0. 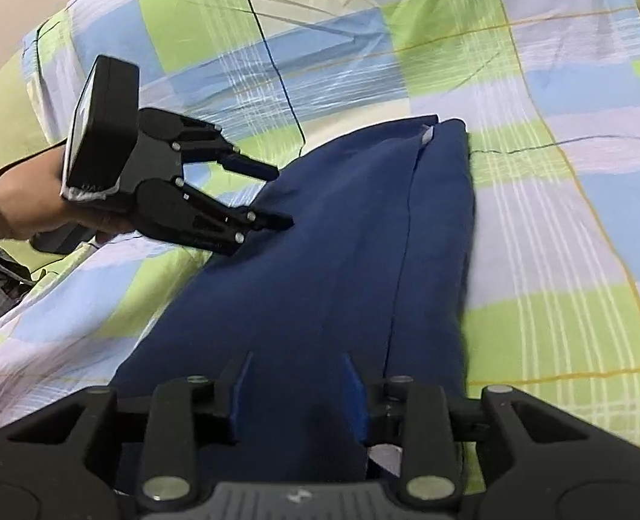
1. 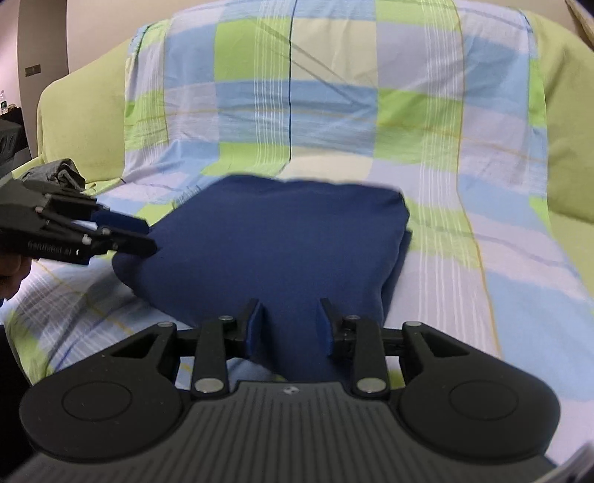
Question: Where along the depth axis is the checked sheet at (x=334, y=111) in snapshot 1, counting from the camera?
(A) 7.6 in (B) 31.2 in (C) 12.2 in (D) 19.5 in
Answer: (D) 19.5 in

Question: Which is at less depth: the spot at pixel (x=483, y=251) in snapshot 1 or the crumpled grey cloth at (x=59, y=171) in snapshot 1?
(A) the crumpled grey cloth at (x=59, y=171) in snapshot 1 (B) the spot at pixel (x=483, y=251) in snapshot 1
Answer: (B) the spot at pixel (x=483, y=251) in snapshot 1

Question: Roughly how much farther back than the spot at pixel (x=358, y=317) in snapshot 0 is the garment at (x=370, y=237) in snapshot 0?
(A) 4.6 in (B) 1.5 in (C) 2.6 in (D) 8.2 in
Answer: (C) 2.6 in

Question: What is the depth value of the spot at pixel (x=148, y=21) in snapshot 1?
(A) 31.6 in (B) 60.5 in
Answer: (A) 31.6 in

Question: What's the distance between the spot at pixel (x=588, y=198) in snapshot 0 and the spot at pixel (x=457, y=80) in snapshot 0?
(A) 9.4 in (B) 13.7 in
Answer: (B) 13.7 in

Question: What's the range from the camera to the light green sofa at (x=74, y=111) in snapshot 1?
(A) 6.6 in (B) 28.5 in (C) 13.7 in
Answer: (B) 28.5 in

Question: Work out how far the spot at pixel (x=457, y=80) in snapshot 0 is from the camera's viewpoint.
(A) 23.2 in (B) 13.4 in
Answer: (A) 23.2 in

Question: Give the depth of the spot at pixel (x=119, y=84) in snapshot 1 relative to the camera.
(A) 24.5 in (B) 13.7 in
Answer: (A) 24.5 in

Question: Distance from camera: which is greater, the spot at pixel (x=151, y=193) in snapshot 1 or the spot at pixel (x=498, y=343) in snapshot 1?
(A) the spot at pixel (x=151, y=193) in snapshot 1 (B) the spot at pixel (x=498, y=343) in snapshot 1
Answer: (A) the spot at pixel (x=151, y=193) in snapshot 1

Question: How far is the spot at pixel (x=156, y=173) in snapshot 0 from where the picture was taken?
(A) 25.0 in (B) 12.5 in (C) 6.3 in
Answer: (B) 12.5 in

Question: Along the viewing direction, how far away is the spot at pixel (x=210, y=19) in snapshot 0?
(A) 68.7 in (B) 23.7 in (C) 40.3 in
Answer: (B) 23.7 in

